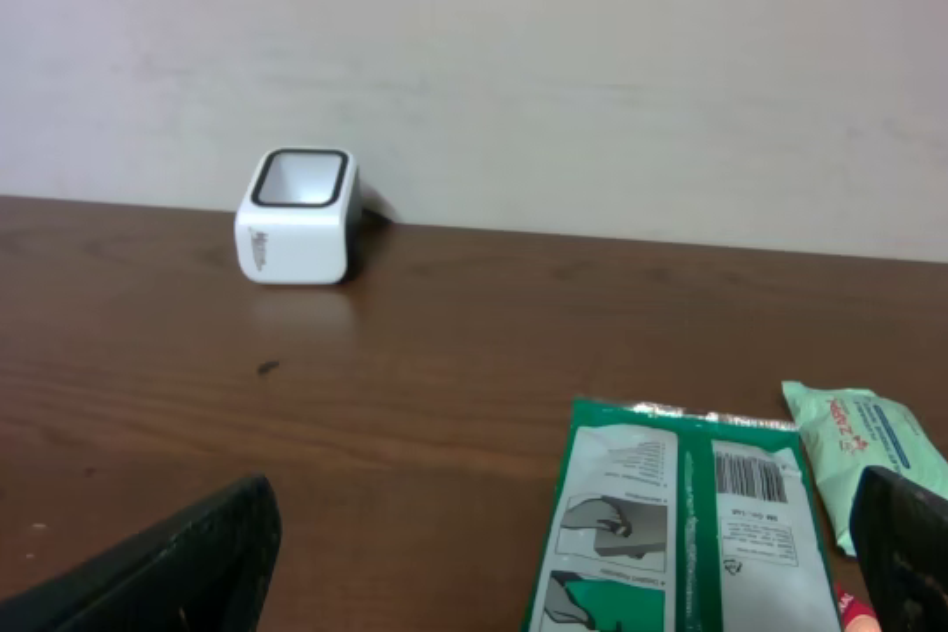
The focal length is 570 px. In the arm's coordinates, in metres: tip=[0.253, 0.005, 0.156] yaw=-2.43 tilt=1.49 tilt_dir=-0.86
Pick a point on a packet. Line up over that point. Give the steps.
Packet: pixel (683, 543)
Spot straight below the gripper: below the image
Offset right in the image ≈ 0.067 m
Offset up in the image ≈ 0.117 m
Image right, in the arm's axes = (cos(yaw), sin(yaw)) = (cos(-2.43), sin(-2.43)) = (-0.757, -0.653)
Image up, in the arm's axes = (-sin(yaw), cos(yaw)) = (0.653, -0.757)
Move = offset right * image right + offset up * image up = 0.067 * (-0.757, -0.653) + 0.117 * (0.653, -0.757) = (0.026, -0.132) m
Goal = tip + move = (0.253, 0.005) + (0.026, -0.132) = (0.279, -0.127) m
Length of the move = sqrt(0.026^2 + (-0.132)^2) = 0.135 m
Already lined up (within 0.02 m)? 0.135 >= 0.02, so no
